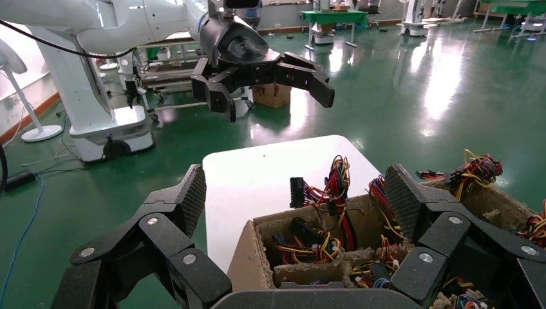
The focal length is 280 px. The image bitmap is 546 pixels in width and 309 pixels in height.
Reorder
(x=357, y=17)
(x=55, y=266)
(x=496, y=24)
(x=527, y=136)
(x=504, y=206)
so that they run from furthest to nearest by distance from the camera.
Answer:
(x=496, y=24) → (x=357, y=17) → (x=527, y=136) → (x=55, y=266) → (x=504, y=206)

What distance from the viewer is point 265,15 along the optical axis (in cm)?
665.5

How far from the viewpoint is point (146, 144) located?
2404 millimetres

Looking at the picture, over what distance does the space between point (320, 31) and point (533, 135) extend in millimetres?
4072

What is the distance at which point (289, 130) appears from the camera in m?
2.59

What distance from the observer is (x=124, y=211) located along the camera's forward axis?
71.40 inches

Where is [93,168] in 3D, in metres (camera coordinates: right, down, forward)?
(-1.451, 0.091, 2.222)

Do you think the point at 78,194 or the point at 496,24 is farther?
the point at 496,24

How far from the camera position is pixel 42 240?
5.349 feet

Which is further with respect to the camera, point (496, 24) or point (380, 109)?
point (496, 24)

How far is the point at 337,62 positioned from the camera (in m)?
4.37

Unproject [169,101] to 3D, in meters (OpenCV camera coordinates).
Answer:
(-1.240, -0.657, 3.276)

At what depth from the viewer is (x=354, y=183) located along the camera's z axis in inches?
35.82

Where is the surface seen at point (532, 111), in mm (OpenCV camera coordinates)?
(2534, -452, 2743)

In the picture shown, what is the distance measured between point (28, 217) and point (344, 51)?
15.630ft

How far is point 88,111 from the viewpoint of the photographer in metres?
2.02

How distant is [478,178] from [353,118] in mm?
2400

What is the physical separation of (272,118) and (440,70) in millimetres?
2686

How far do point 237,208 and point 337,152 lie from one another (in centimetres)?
44.4

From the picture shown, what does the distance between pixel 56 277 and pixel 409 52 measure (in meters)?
5.34

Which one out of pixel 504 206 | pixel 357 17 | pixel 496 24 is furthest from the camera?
pixel 496 24

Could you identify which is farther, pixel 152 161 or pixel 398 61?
pixel 398 61

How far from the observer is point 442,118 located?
2.70 m
